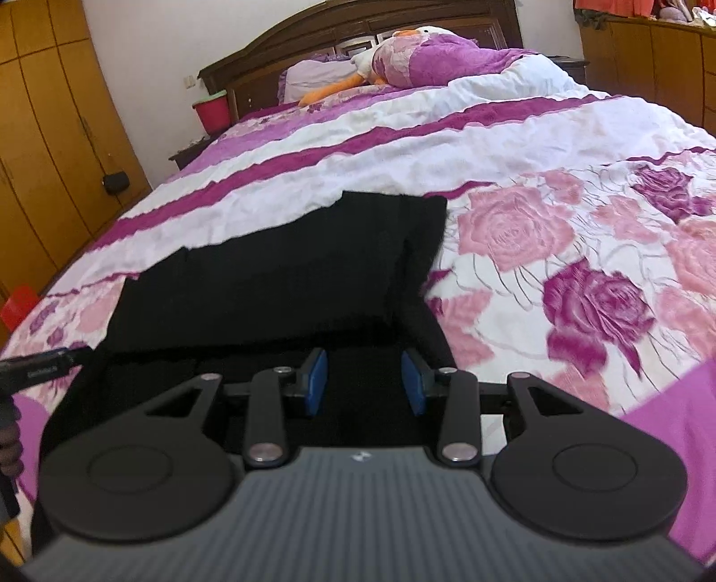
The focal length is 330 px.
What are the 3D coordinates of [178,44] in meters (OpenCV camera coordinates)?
(-1.337, -1.671, 1.688)

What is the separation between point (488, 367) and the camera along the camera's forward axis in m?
0.185

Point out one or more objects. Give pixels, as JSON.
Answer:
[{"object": "garment", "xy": [278, 268]}]

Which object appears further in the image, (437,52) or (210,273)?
(437,52)

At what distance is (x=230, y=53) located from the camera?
5.809ft

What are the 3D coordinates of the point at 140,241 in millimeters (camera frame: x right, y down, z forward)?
(-455, -71, 567)

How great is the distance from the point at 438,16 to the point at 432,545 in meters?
2.266

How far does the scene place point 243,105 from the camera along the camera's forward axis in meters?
1.874

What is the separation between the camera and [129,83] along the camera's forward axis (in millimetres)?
1838

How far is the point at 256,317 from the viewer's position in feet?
0.848

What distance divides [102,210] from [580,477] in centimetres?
274.0

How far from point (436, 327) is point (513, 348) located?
5.2 centimetres

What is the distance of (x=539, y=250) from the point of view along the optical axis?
24.5 centimetres

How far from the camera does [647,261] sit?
0.199 metres

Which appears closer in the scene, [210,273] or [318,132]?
[210,273]

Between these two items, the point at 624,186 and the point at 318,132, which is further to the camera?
the point at 318,132

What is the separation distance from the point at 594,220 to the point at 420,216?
0.173m

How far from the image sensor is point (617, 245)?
22.1 centimetres
